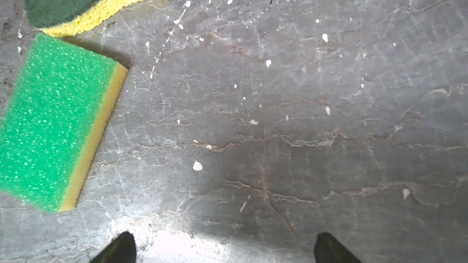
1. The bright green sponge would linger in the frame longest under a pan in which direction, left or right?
left
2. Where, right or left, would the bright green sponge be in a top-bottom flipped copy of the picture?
left
